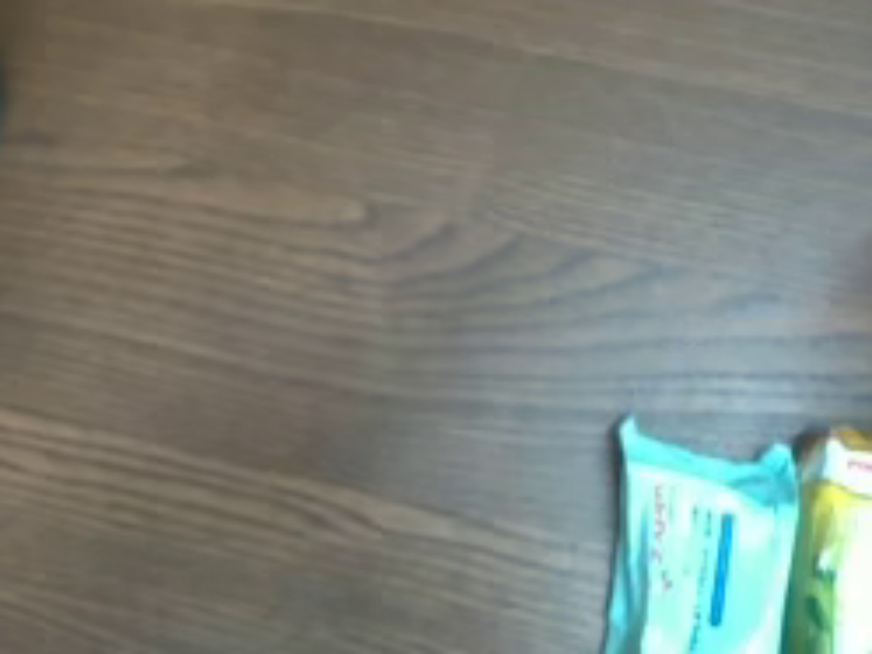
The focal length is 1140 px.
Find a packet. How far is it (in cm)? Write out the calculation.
Pixel: (709, 512)
Edge pixels: (616, 584), (778, 614)
Span in the image = √((778 − 616)² + (614 − 584)²) = 165 px
Actual span ≈ 6.3 cm
Distance = focal length × actual span / span in the image = 1140 × 6.3 / 165 = 43.5 cm
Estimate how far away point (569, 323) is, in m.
0.500
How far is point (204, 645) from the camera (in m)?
0.459
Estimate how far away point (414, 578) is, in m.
0.468
